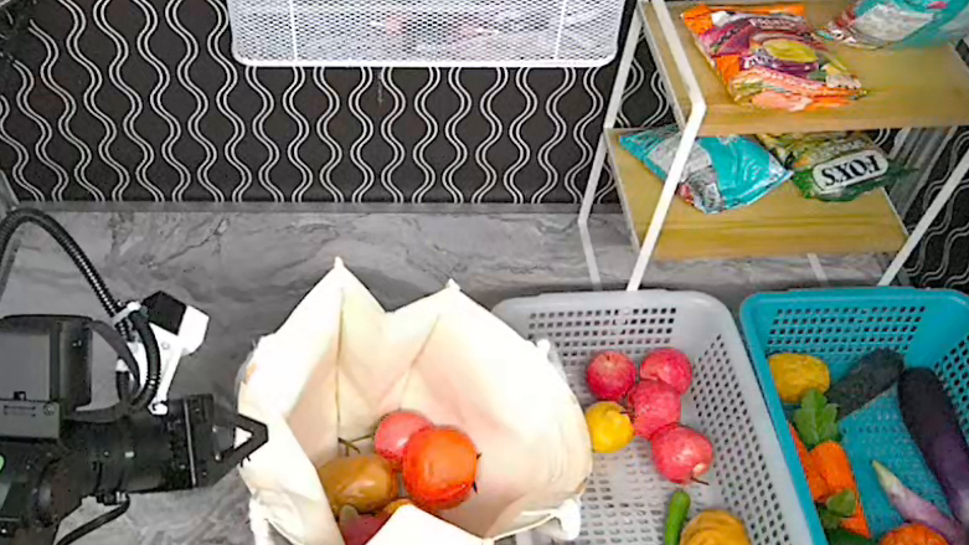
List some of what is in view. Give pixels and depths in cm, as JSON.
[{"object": "dark green cucumber", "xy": [860, 381], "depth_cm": 102.1}, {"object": "teal snack bag", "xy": [709, 174], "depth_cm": 100.7}, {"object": "yellow pepper in teal basket", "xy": [794, 375], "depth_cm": 100.5}]
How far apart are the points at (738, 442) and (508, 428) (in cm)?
26.5
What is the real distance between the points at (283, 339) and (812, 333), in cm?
62.2
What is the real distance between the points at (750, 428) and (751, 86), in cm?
33.5
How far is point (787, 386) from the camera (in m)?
1.004
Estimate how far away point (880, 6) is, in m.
0.810
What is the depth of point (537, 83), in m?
1.130
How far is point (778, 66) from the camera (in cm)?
82.8
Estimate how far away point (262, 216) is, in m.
1.223
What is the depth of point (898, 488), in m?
0.951
